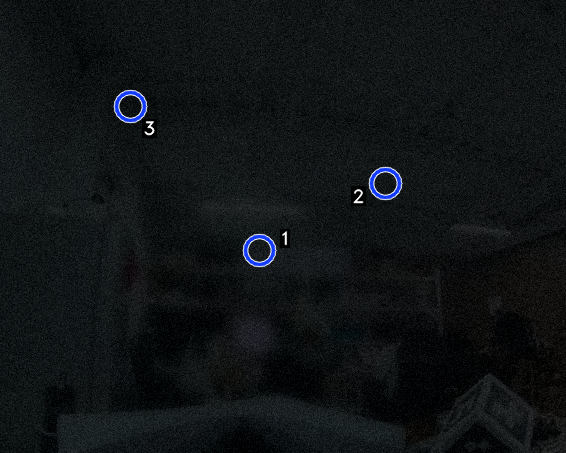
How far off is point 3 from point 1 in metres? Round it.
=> 2.6 metres
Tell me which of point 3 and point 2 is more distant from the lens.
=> point 2
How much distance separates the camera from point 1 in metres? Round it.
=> 4.2 metres
